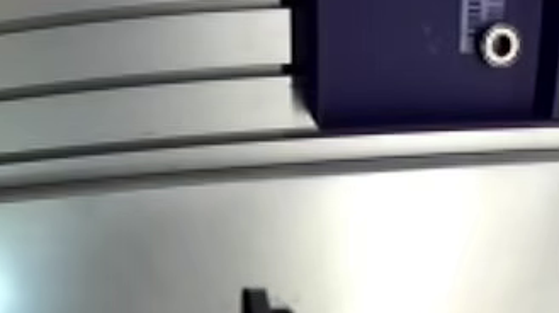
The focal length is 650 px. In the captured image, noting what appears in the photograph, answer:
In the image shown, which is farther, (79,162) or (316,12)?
(79,162)

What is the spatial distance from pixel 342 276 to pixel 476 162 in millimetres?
147

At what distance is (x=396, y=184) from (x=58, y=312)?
29.5cm

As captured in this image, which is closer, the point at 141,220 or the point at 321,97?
the point at 321,97

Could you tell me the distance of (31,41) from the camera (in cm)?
43.1

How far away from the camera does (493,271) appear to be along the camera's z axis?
0.563 m

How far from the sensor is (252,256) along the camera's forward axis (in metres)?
0.514

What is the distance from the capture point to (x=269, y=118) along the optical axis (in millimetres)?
483

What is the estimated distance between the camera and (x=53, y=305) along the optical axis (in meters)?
0.503

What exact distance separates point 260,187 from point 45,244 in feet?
0.567

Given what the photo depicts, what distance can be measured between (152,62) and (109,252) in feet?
0.504

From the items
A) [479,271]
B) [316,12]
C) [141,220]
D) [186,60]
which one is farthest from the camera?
[479,271]

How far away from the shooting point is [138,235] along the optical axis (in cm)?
49.1

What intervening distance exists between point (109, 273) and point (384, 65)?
266mm

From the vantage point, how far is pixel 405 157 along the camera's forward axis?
51.3 centimetres

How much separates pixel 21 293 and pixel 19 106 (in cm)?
15.7

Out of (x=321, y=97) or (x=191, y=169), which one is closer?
(x=321, y=97)

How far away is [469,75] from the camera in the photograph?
1.600ft

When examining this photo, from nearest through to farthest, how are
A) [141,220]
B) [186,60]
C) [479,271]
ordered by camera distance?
[186,60], [141,220], [479,271]

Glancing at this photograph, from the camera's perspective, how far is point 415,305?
0.563m

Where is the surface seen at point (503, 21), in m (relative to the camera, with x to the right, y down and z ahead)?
(0.173, -0.106, 0.474)

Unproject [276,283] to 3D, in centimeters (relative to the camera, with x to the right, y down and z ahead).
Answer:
(-0.2, 10.3, 52.8)

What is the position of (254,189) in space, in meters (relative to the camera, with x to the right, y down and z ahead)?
(-0.019, 0.025, 0.491)
